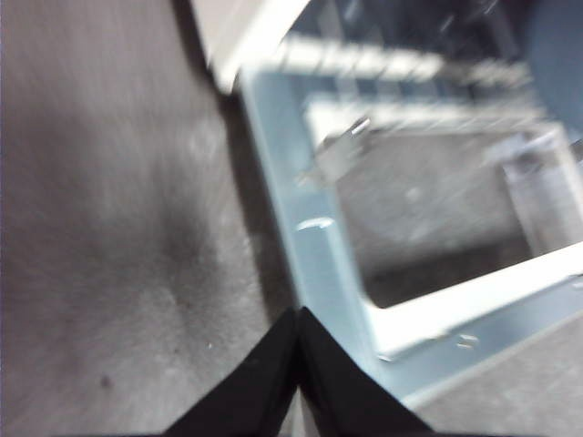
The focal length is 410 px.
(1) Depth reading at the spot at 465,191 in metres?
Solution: Depth: 0.306 metres.
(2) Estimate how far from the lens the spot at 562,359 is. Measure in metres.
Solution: Roughly 0.310 metres from the viewpoint.
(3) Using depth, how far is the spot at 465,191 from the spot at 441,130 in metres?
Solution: The distance is about 0.050 metres.
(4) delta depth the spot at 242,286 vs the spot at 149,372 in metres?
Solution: My estimate is 0.030 metres.
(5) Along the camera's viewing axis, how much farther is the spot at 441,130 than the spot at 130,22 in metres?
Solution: The spot at 441,130 sits 0.102 metres further back.
